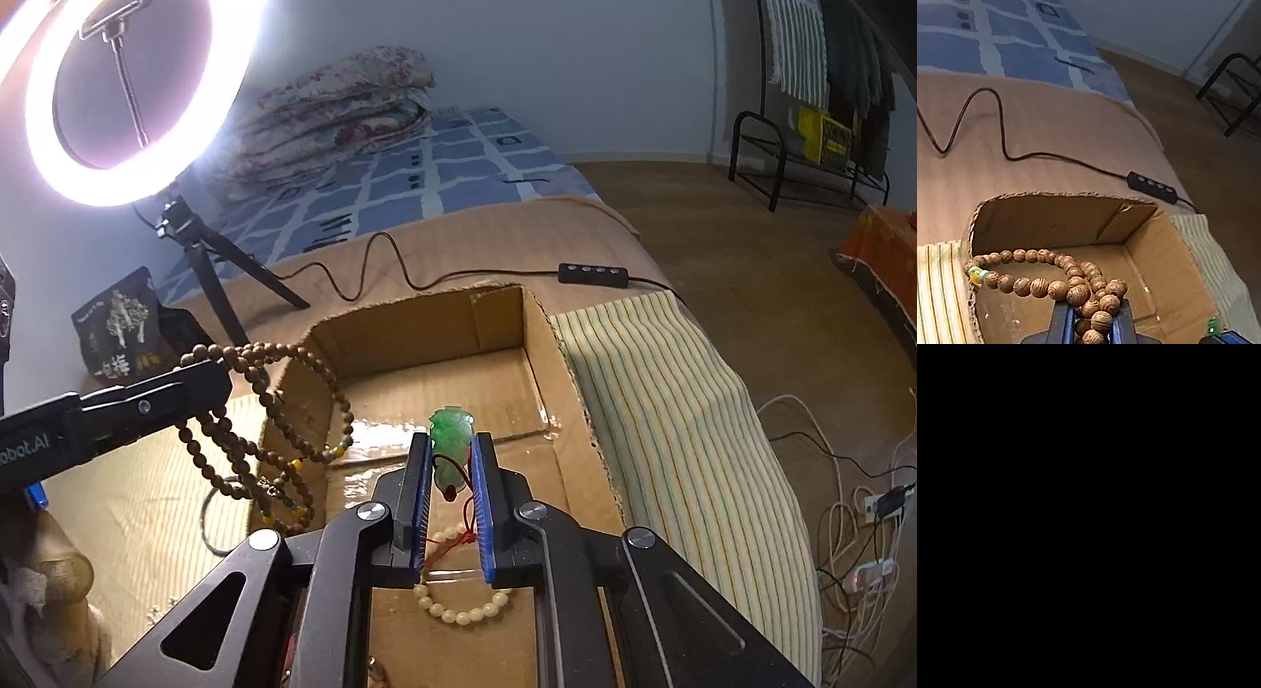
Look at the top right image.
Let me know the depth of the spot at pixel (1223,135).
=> roughly 166.7 cm
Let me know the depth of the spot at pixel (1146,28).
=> roughly 172.0 cm
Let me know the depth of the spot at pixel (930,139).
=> roughly 31.9 cm
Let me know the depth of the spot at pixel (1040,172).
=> roughly 35.7 cm
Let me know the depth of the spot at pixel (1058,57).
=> roughly 61.8 cm
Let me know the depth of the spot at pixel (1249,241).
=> roughly 111.0 cm
